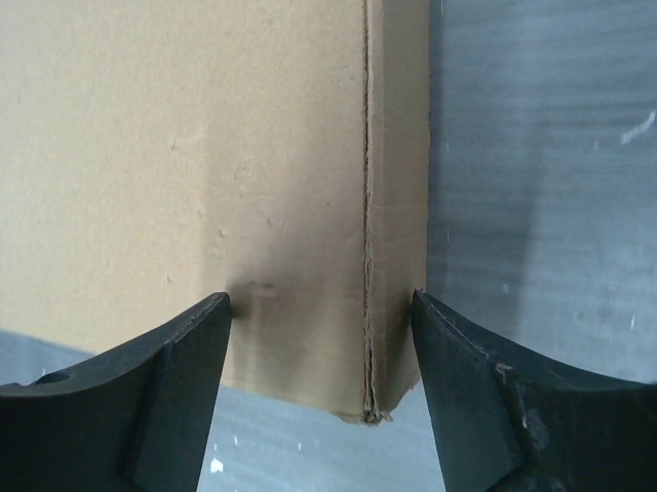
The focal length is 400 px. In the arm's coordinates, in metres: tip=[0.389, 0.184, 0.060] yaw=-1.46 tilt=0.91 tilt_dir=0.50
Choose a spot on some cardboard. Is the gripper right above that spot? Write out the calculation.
Cardboard: pixel (199, 148)
Going straight down, the gripper lands at: (317, 298)
Offset right in the picture ≈ -0.042 m
Offset up in the picture ≈ 0.057 m
Picture right, in the arm's axes = (cos(yaw), sin(yaw)) = (cos(-1.46), sin(-1.46)) = (0.111, -0.994)
Picture up, in the arm's axes = (-sin(yaw), cos(yaw)) = (0.994, 0.111)
Move = offset right · picture right + offset up · picture up = -0.042 · (0.111, -0.994) + 0.057 · (0.994, 0.111) = (0.052, 0.048) m
Target = tip + move = (0.389, 0.184) + (0.052, 0.048) = (0.441, 0.232) m
Distance to move = √(0.052² + 0.048²) = 0.071 m
Lined up (within 0.02 m)? 0.071 ≥ 0.02, so no
